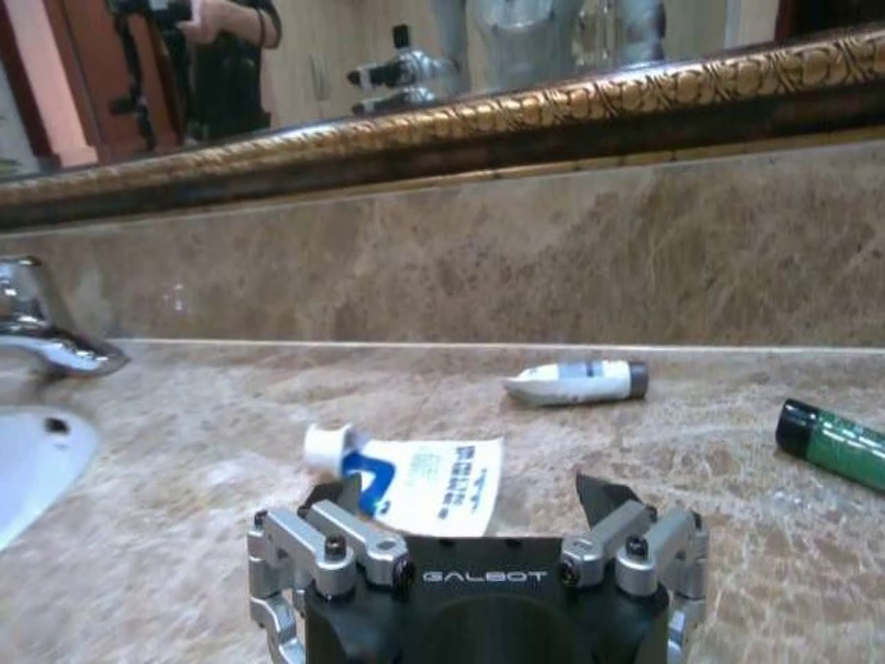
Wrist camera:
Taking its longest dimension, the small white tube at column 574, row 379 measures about 10.8cm.
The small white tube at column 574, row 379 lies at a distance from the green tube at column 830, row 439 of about 15.3cm.
